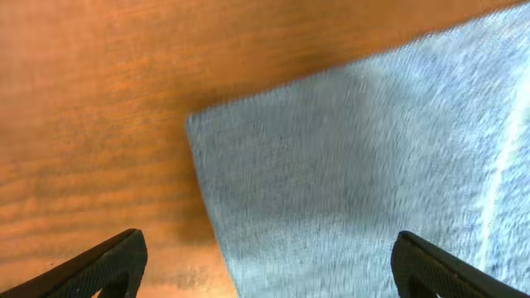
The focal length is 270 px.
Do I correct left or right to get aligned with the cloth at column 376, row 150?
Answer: right
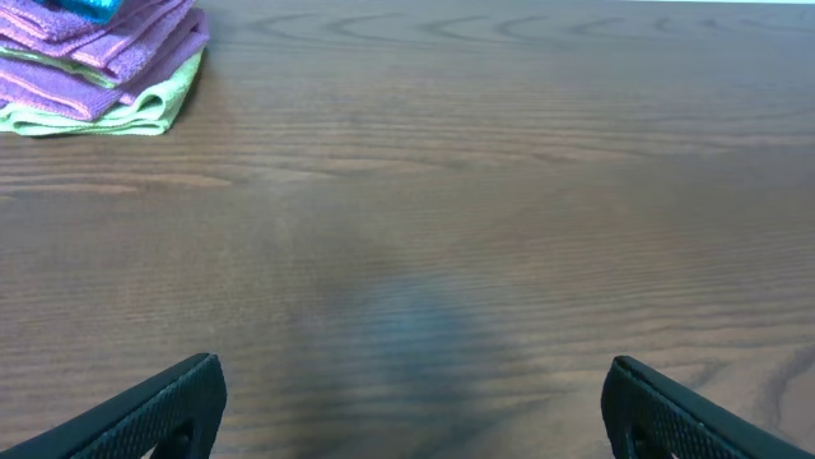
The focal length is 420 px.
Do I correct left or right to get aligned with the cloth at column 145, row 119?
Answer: left
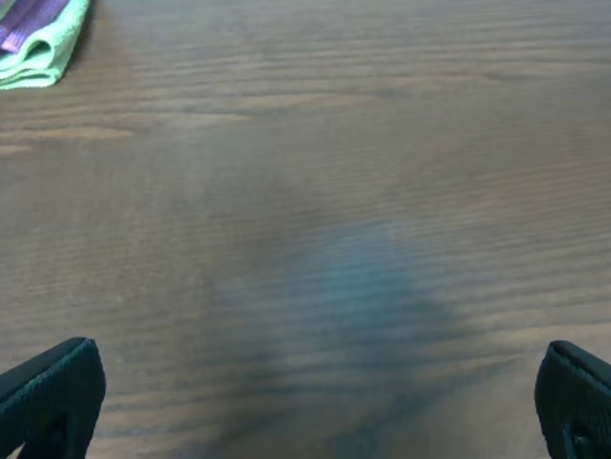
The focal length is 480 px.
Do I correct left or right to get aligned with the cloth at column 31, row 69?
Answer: left
